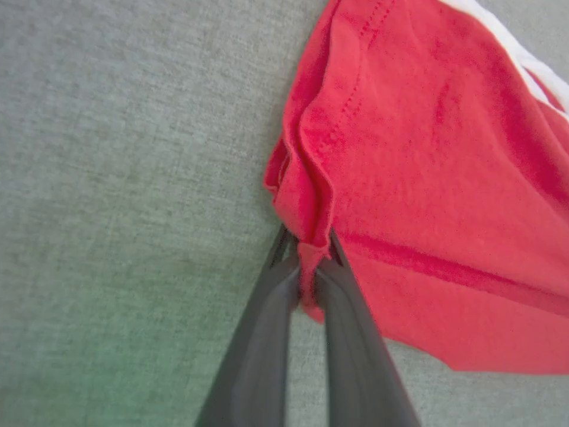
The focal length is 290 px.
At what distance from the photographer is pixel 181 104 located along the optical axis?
9.8cm

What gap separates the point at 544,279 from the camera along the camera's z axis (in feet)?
0.507

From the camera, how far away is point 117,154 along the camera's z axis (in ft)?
0.288

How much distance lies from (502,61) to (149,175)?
0.607 ft

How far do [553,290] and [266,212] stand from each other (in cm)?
17.2

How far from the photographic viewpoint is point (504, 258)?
0.149 m

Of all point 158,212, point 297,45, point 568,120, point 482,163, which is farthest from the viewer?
point 568,120

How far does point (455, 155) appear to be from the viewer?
0.143 metres

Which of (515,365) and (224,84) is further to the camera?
(515,365)

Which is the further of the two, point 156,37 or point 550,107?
point 550,107

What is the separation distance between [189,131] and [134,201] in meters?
0.029

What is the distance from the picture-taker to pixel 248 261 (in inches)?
4.17

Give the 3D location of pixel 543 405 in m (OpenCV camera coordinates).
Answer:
(0.149, 0.111, 0.158)

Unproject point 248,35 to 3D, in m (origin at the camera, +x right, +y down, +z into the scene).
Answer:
(-0.014, -0.067, 0.107)

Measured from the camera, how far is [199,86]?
101 millimetres

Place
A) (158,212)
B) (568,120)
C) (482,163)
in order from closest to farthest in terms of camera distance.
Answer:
(158,212) < (482,163) < (568,120)

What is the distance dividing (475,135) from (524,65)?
0.209 feet

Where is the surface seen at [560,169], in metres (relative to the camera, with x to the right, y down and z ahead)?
(0.162, -0.026, 0.160)

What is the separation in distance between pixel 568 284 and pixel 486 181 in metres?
0.083

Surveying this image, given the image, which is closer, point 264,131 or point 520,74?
point 264,131

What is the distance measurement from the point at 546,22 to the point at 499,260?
0.158 metres

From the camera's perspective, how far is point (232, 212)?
0.346 ft

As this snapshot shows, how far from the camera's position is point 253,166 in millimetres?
108
